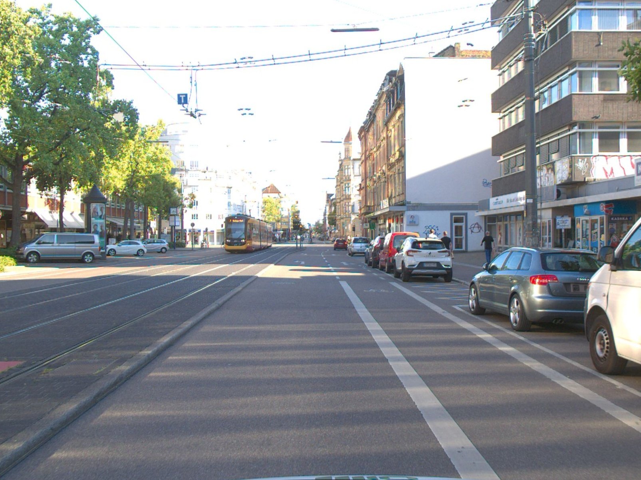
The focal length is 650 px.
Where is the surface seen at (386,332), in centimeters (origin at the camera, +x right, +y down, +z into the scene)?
(110, 146, 1071)

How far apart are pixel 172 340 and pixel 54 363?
198 centimetres

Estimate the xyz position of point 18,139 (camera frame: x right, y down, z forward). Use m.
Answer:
(-19.98, -6.39, 43.15)

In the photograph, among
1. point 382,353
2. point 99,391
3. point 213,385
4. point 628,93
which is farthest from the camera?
point 628,93

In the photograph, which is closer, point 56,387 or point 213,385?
point 56,387

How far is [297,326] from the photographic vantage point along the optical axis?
446 inches

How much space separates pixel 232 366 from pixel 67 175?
2066 inches

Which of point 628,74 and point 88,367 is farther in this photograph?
point 628,74

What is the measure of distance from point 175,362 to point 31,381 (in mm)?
1799

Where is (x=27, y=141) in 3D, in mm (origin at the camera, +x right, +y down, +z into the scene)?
(-19439, -6217, 43226)

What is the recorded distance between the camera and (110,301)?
1497 cm

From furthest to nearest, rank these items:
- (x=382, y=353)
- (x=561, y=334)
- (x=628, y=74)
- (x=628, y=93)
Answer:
(x=628, y=93) → (x=628, y=74) → (x=561, y=334) → (x=382, y=353)

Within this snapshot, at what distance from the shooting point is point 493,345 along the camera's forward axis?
9.49 m

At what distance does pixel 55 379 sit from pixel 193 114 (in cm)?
1605

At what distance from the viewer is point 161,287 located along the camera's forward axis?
1942 centimetres

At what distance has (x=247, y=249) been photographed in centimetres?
6038

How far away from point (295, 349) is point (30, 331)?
4.37 m

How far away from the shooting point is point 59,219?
65.3m

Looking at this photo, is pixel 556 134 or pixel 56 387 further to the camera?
pixel 556 134

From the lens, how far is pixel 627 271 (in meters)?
7.20

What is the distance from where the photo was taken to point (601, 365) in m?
7.70

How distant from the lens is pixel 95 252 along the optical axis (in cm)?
4413

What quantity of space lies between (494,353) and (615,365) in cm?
172
